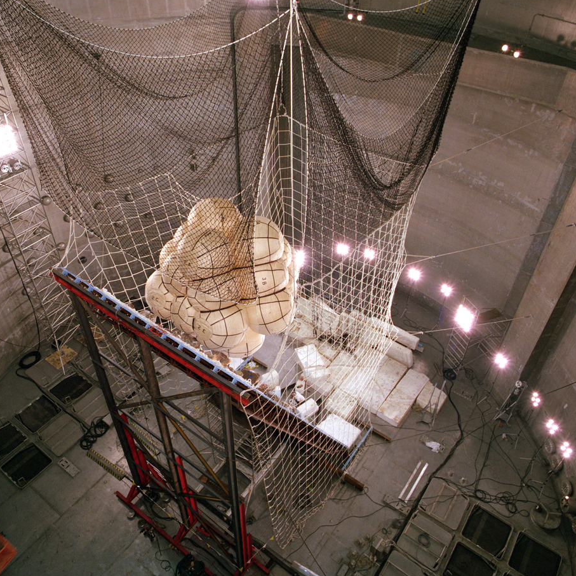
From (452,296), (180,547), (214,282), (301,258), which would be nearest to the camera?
(214,282)

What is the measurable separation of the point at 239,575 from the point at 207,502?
75cm

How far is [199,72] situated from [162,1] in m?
0.94

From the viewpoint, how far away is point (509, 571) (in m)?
4.92

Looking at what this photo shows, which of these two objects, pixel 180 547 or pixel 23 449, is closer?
pixel 180 547

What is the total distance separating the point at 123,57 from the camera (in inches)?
224

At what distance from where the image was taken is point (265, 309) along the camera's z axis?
12.7 ft

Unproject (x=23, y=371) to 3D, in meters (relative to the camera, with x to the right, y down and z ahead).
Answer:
(-3.77, 1.19, 6.63)

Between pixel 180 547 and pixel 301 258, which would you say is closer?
pixel 180 547

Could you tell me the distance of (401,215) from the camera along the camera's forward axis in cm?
558

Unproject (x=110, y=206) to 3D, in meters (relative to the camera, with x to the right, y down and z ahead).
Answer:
(-2.25, -1.03, 6.00)

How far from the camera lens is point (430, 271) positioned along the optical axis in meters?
7.56

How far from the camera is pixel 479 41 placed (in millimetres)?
5621

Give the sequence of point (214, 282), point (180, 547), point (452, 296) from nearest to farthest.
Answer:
point (214, 282) < point (180, 547) < point (452, 296)

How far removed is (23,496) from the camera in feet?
17.4

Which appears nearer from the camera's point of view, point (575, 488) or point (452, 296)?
point (575, 488)

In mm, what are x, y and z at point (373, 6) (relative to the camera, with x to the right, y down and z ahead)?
(1072, -3554, 6193)

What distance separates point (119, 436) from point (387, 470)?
3197 millimetres

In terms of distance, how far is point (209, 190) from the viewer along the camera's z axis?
6.99m

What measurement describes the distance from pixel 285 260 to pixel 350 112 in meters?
3.43

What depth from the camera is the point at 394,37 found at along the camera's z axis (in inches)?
219

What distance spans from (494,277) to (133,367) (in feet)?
16.5

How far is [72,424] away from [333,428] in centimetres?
336
